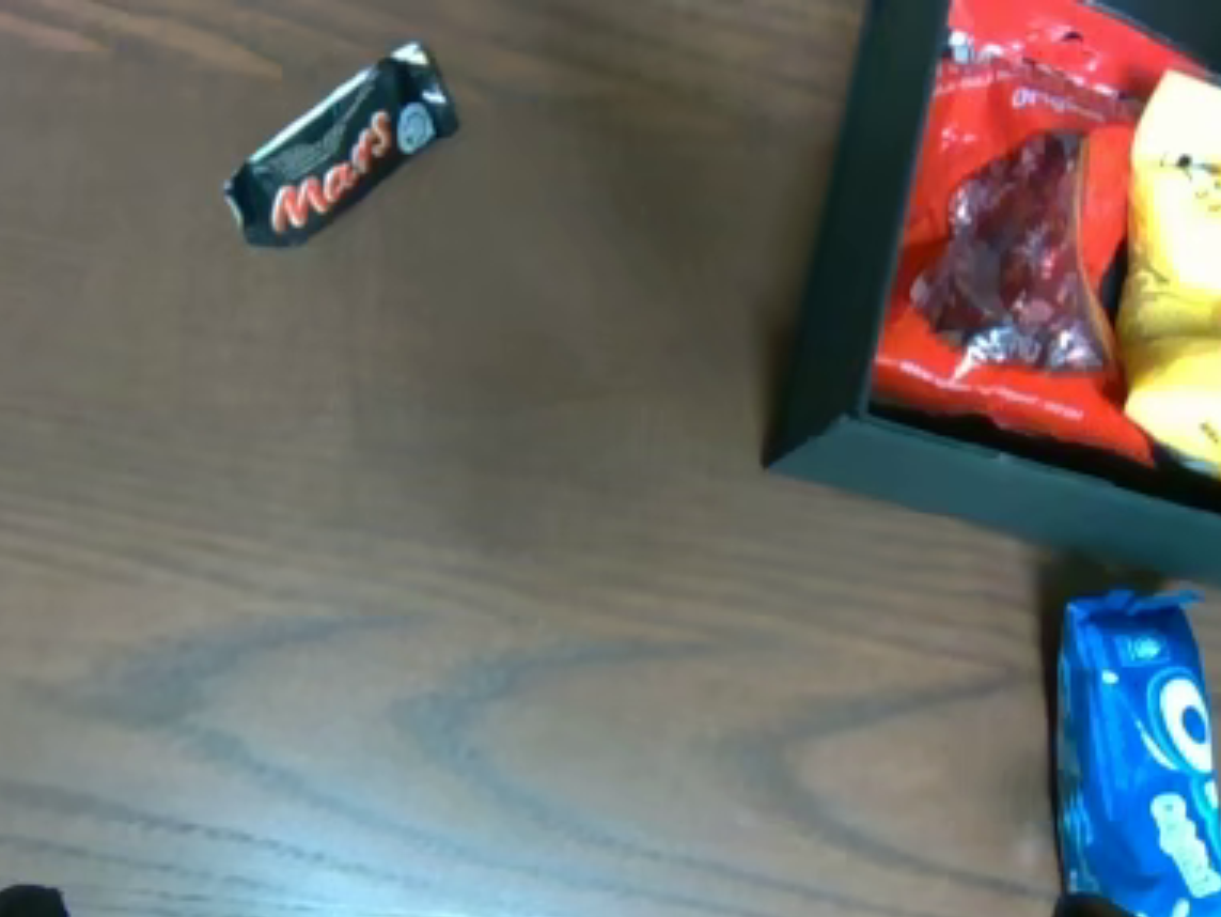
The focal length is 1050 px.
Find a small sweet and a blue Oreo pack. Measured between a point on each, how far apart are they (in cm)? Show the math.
Small sweet: pixel (379, 123), depth ≈ 33.5 cm
Blue Oreo pack: pixel (1139, 803), depth ≈ 32.3 cm
Offset in the image plane ≈ 32.3 cm
Depth offset = 33.5 - 32.3 = 1.2 cm
Total distance = √(offset in the image plane² + depth offset²) = √(32.3² + 1.2²) = 32.3 cm
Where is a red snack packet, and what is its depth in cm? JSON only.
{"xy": [998, 335], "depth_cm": 32.5}
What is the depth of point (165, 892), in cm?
33.6
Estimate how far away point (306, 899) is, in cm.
33.9
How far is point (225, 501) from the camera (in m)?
0.346
